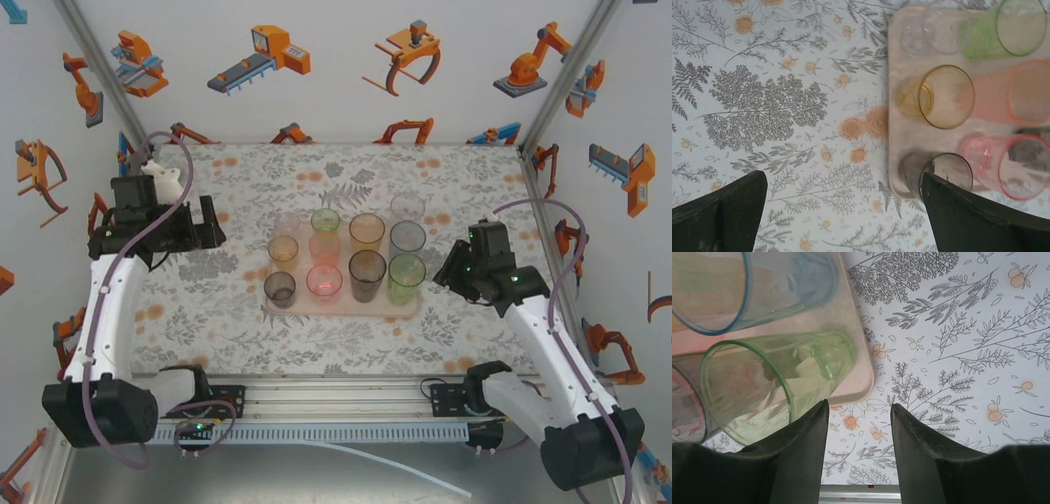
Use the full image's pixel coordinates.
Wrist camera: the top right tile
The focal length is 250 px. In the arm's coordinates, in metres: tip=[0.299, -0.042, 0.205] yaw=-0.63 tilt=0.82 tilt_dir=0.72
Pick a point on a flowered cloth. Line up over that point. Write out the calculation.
Flowered cloth: pixel (766, 106)
Spot straight below the gripper: (811, 148)
Gap right in the image: about -0.057 m
Gap up in the image: about 0.056 m
Image right, in the arm's axes = (cos(yaw), sin(yaw)) = (cos(-0.63), sin(-0.63)) = (0.808, -0.589)
Image up, in the arm's axes = (-sin(yaw), cos(yaw)) = (0.589, 0.808)
Move = gap right * image right + gap up * image up = -0.057 * (0.808, -0.589) + 0.056 * (0.589, 0.808) = (-0.013, 0.079) m
New position = tip + move = (0.299, -0.042) + (-0.013, 0.079) = (0.286, 0.037) m
Length of the move = sqrt((-0.013)^2 + 0.079^2) = 0.080 m
Lined up before moving (within 0.02 m)? 0.080 >= 0.02, so no
